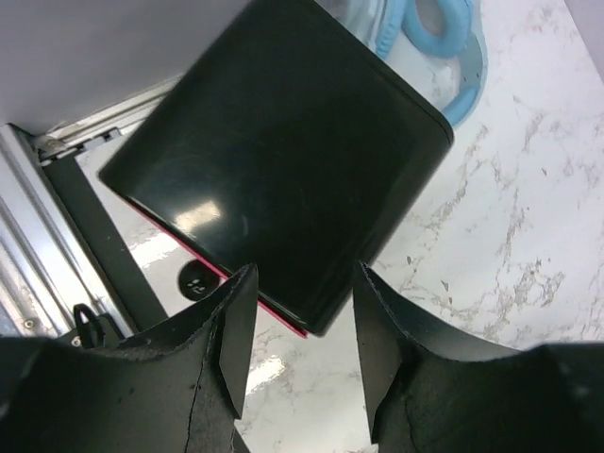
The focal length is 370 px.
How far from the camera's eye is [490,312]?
0.495 meters

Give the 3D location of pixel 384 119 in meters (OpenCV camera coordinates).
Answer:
(0.056, -0.079, 0.268)

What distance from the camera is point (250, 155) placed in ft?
0.805

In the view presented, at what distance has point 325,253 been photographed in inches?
9.98

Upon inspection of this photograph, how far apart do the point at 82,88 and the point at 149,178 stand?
234 millimetres

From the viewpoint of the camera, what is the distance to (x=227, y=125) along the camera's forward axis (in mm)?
243

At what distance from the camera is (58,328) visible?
1.225ft

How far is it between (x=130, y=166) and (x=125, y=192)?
0.017 meters

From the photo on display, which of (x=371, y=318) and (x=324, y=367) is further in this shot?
(x=324, y=367)

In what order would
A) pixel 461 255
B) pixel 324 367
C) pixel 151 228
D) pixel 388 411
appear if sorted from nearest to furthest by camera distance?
1. pixel 388 411
2. pixel 151 228
3. pixel 324 367
4. pixel 461 255

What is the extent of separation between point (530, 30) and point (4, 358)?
0.684m

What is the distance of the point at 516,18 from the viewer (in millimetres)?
530

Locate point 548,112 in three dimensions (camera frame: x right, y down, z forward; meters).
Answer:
(0.353, -0.169, 0.536)

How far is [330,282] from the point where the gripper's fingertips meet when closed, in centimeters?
10.8

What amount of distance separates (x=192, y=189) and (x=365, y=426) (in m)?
0.369

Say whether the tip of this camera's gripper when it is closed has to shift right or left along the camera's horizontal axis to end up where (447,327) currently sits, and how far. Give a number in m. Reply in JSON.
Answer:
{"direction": "right", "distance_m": 0.035}

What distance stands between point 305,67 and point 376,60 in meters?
0.054

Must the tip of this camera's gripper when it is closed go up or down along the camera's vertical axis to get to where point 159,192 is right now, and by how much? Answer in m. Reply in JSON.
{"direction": "up", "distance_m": 0.041}

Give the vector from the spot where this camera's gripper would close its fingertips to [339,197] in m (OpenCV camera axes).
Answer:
(0.024, -0.040, 0.108)

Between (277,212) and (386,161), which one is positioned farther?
(386,161)

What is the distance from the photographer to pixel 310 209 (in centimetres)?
25.2

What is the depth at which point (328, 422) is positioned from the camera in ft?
1.434

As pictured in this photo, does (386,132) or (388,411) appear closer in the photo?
(388,411)

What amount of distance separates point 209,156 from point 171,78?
278 millimetres

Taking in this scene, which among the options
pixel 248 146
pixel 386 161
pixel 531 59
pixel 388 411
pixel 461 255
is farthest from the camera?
pixel 531 59

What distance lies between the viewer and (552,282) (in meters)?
0.522

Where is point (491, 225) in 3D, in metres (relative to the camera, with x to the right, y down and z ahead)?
(0.251, -0.004, 0.503)
